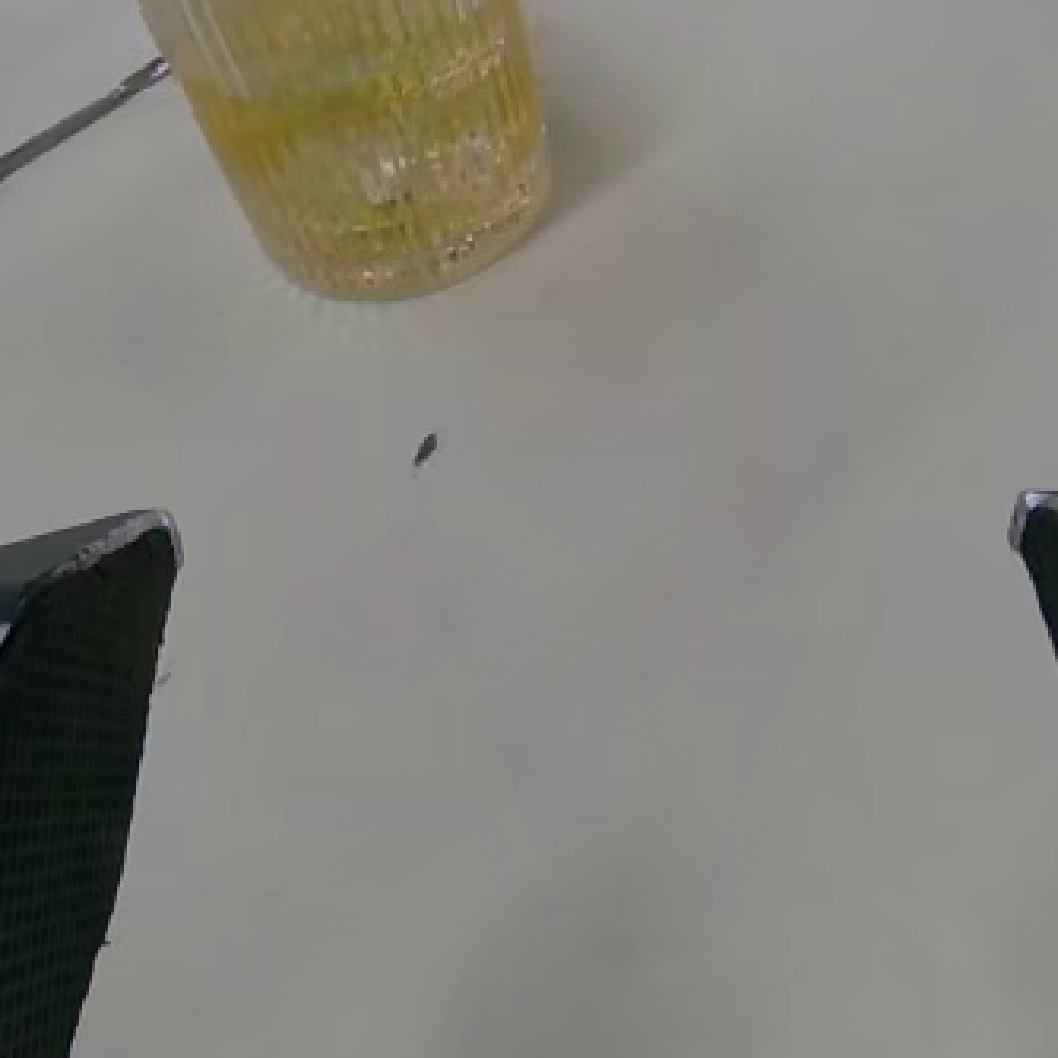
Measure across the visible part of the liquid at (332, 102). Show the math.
Real size ≈ 6.3 cm
Opposite edges: (202, 131), (527, 60)
Size in pixels = √((527 − 202)² + (131 − 60)²) = 333 px
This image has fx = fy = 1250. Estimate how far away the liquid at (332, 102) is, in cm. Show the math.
Depth = focal length × real size ÷ size in pixels = 1250 × 6.3 ÷ 333 = 23.6 cm
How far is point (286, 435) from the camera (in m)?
0.24
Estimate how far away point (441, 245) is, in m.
0.25
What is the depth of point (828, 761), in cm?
18.2
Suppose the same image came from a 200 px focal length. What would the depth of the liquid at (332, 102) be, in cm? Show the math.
Depth = focal length × real size ÷ size in pixels = 200 × 6.3 ÷ 333 = 3.8 cm
